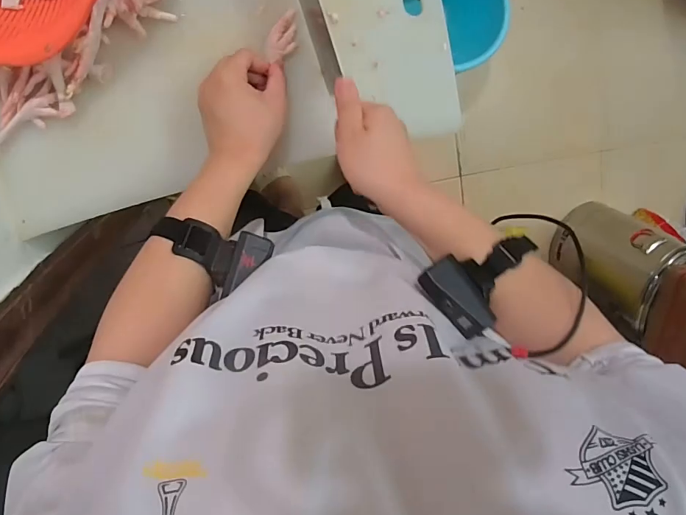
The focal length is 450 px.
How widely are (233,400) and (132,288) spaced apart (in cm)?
17.1

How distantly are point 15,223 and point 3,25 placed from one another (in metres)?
0.26

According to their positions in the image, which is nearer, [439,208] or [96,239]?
[439,208]

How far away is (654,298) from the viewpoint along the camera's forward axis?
110.8cm

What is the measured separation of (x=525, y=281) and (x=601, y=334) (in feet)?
0.29

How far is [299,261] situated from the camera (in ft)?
1.26

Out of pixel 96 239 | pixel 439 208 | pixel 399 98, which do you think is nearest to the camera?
pixel 439 208

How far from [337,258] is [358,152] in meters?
0.10

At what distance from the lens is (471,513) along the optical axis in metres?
0.16

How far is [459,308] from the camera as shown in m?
0.36

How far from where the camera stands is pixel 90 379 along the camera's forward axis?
30.2cm

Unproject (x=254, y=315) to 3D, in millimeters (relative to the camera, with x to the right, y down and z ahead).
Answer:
(-62, 41, 312)

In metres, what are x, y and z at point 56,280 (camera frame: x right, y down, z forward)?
(-0.435, 0.034, 0.587)

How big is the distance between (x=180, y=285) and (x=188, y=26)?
302 millimetres

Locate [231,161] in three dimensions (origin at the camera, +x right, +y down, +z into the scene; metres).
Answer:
(-0.105, -0.091, 0.410)

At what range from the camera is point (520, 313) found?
14.21 inches

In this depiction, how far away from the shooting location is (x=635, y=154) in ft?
5.17

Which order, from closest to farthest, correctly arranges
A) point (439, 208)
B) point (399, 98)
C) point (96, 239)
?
1. point (439, 208)
2. point (399, 98)
3. point (96, 239)

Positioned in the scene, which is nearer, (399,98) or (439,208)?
(439,208)

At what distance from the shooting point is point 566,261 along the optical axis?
1.61m

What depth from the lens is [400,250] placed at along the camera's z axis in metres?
0.50

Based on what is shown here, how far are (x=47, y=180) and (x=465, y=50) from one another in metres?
0.90
